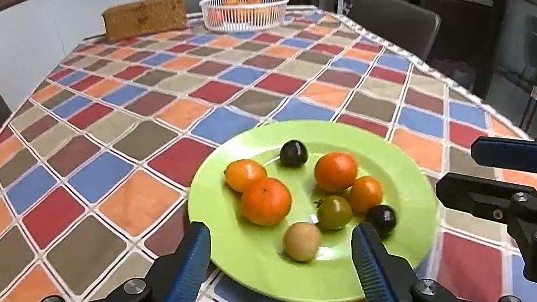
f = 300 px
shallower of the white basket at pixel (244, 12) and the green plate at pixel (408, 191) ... green plate
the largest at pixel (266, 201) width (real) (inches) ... 1.5
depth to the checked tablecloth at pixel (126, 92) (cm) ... 47.0
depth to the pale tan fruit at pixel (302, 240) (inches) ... 8.3
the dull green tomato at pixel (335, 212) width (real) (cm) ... 2.8
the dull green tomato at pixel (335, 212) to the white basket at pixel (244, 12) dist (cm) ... 65.9
